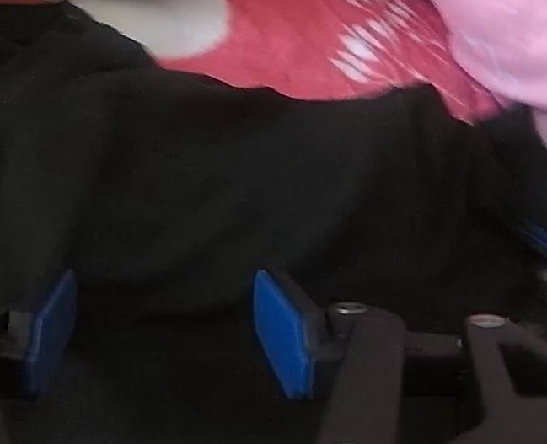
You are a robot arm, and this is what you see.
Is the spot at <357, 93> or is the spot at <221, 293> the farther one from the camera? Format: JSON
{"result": "spot at <357, 93>"}

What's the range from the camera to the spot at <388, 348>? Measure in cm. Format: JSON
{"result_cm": 9.1}

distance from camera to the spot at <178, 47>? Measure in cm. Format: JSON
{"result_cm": 24.9}

